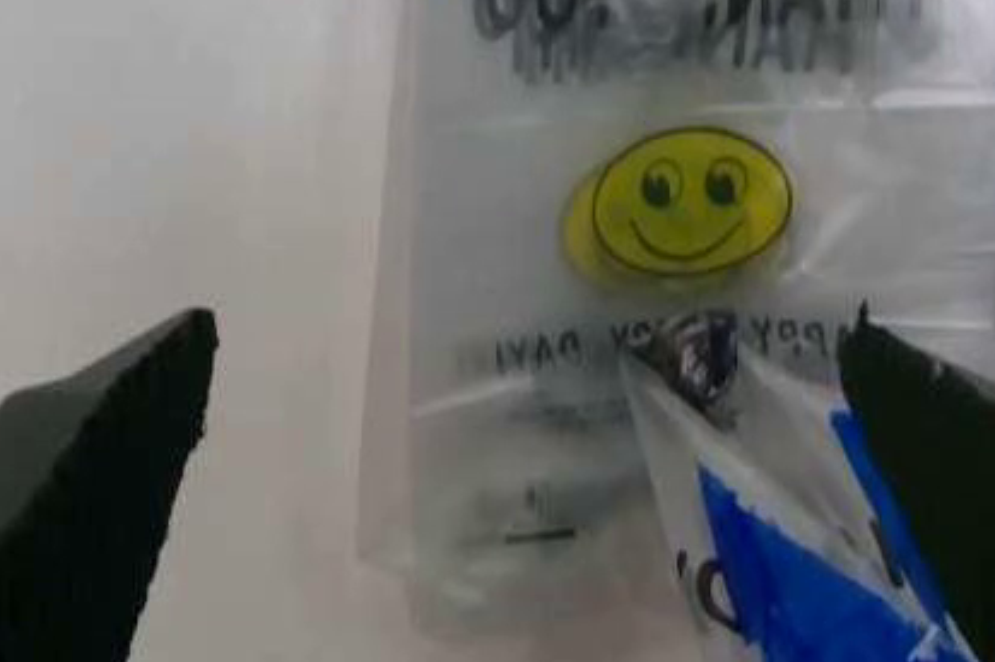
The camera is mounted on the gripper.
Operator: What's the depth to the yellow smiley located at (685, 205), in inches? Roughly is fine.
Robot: It's about 17 inches away.
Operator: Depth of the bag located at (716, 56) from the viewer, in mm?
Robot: Somewhere near 406 millimeters.
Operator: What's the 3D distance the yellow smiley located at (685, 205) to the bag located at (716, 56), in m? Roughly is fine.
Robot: The distance is about 0.06 meters.
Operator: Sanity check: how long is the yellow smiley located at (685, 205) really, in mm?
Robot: I'd guess 120 millimeters.
